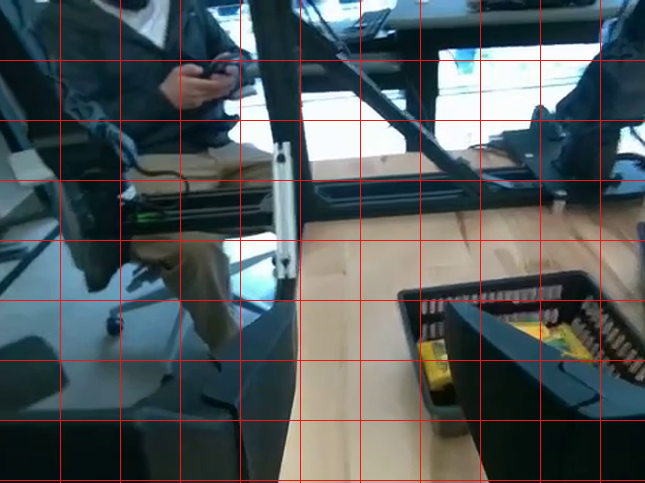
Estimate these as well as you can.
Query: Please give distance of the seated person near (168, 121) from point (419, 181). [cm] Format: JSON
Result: {"result_cm": 84.4}
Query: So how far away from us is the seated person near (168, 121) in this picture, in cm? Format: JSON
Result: {"result_cm": 117.1}
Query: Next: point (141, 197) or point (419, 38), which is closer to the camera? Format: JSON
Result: {"result": "point (141, 197)"}
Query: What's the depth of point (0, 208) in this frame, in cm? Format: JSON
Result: {"result_cm": 249.9}
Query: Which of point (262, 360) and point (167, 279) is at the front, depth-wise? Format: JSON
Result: {"result": "point (262, 360)"}
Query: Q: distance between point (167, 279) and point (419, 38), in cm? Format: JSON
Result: {"result_cm": 81.2}
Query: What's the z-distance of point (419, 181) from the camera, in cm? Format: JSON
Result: {"result_cm": 56.6}
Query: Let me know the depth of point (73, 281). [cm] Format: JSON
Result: {"result_cm": 195.6}
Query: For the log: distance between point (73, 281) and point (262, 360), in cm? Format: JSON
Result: {"result_cm": 218.3}
